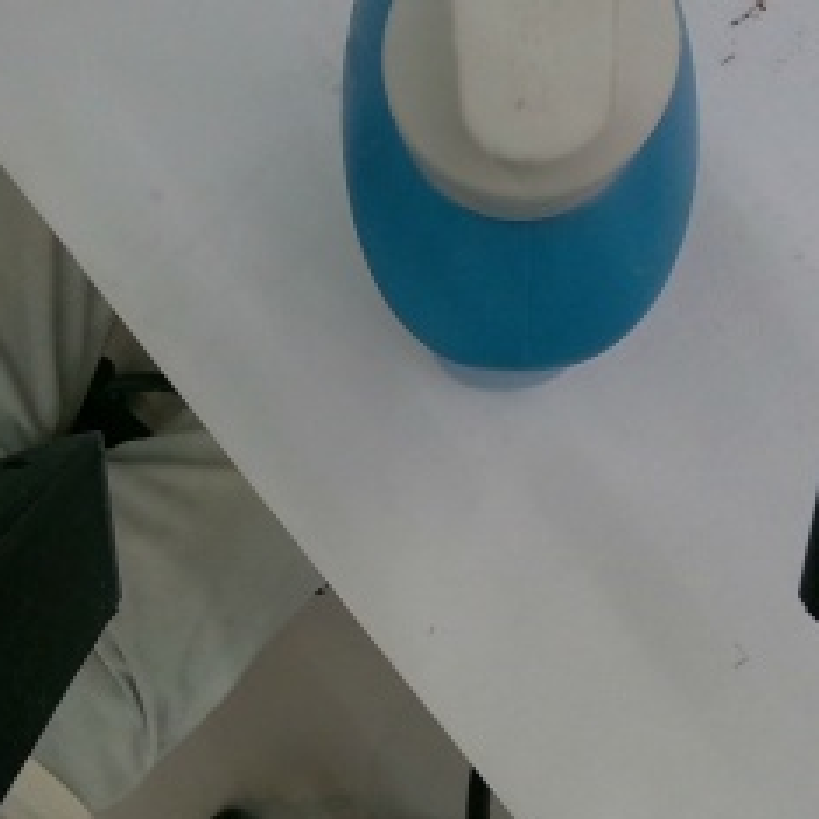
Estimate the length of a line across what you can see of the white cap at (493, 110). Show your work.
True size ≈ 3.0 cm
Edges: (393, 110), (663, 110)
Size in pixels = 663 - 393 = 270 px
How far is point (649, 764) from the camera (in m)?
0.271
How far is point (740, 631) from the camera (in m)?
0.264
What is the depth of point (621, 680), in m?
0.270
